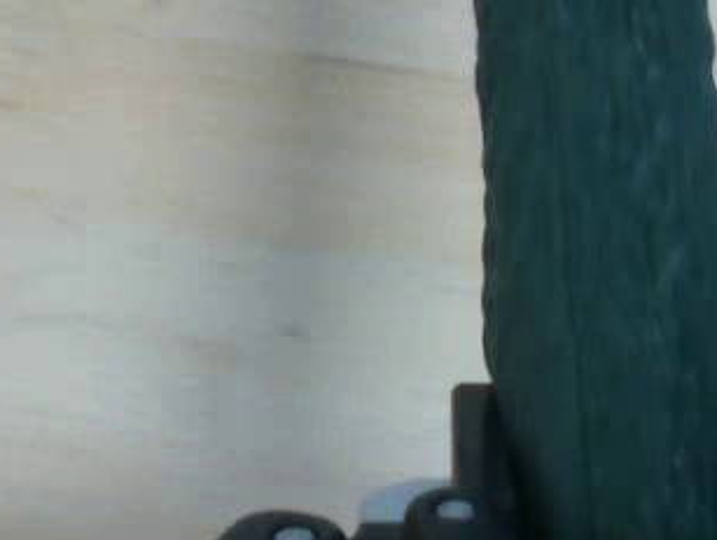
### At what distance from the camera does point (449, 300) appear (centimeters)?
About 31cm.

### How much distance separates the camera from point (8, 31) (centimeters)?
About 33cm.

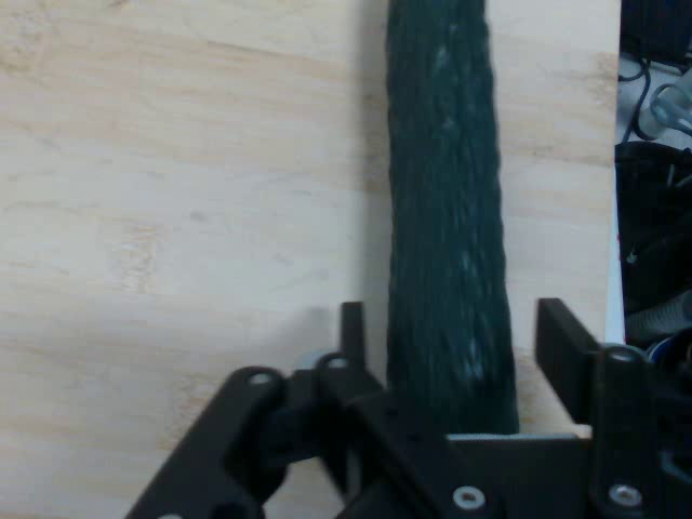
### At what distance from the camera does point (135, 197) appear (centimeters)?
About 22cm.

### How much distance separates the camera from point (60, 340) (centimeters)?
About 21cm.

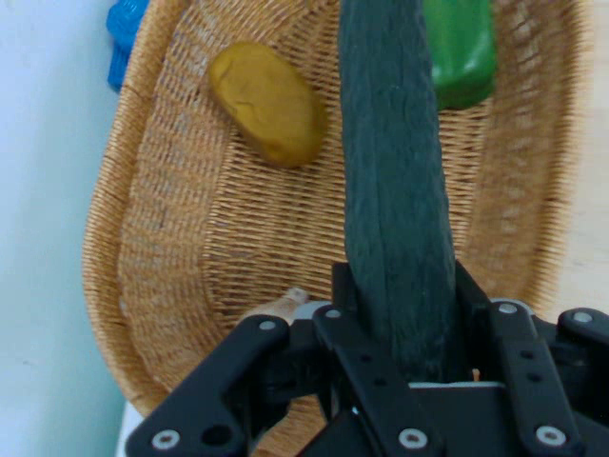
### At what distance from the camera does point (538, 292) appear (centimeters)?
About 28cm.

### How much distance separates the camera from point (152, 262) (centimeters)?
About 38cm.

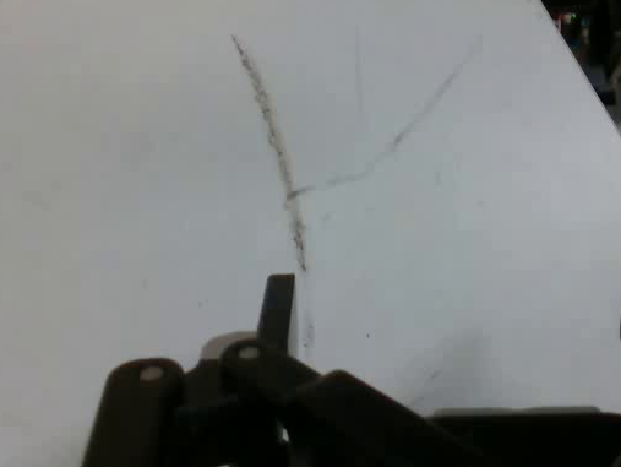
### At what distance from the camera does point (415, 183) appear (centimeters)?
About 29cm.

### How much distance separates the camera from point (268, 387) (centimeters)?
About 12cm.

